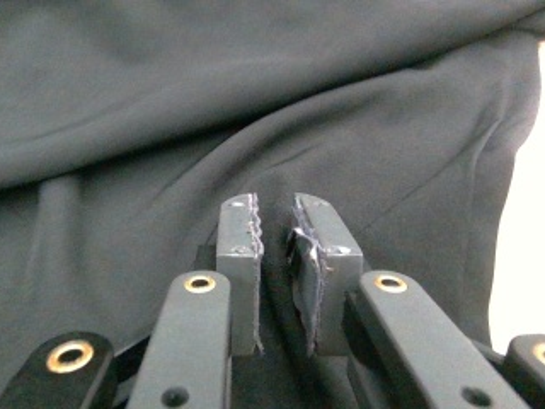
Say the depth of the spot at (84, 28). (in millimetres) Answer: 177
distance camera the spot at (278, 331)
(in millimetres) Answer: 99
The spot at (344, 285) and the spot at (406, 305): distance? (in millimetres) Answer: 14
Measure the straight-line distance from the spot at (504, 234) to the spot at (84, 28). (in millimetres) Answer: 204
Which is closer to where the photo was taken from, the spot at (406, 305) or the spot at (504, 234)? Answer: spot at (406, 305)
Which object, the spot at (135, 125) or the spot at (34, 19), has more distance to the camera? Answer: spot at (34, 19)
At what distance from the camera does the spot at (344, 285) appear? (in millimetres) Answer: 77
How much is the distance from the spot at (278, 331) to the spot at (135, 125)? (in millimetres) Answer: 92
